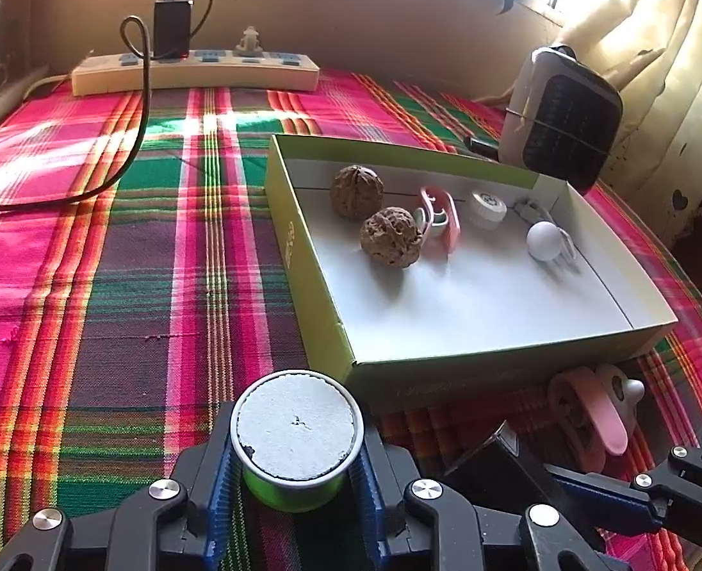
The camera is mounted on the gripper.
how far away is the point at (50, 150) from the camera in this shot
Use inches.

Depth: 8.2 in.

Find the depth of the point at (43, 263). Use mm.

Approximately 144 mm.

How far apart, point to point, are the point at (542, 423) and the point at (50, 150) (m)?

About 0.340 m apart.

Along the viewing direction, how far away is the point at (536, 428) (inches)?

Somewhere near 6.0 in.

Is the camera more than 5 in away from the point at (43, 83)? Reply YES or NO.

YES

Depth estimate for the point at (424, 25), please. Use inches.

The camera is 19.4 in from the point at (424, 25).

